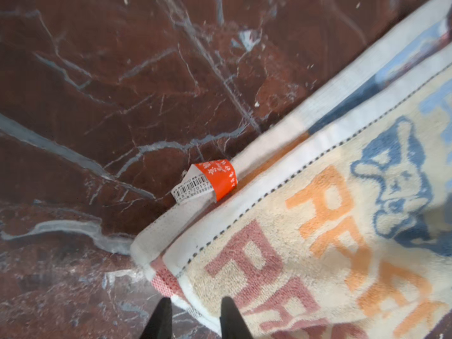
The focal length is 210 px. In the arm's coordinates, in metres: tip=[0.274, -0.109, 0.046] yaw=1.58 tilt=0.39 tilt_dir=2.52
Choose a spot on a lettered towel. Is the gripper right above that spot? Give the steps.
Lettered towel: at (352, 240)
Going straight down, the gripper lands at: (182, 278)
Error right in the picture ~ 0.127 m
Error up in the picture ~ 0.006 m
Picture right, in the arm's axes = (cos(yaw), sin(yaw)) = (cos(1.58), sin(1.58)) = (-0.009, 1.000)
Picture up, in the arm's axes = (-sin(yaw), cos(yaw)) = (-1.000, -0.009)
Move = error right * picture right + error up * picture up = 0.127 * (-0.009, 1.000) + 0.006 * (-1.000, -0.009) = (-0.007, 0.127) m
Target = tip + move = (0.274, -0.109) + (-0.007, 0.127) = (0.267, 0.018) m
Distance to move = sqrt((-0.007)**2 + 0.127**2) = 0.127 m
Lined up (within 0.02 m)? 0.127 >= 0.02, so no
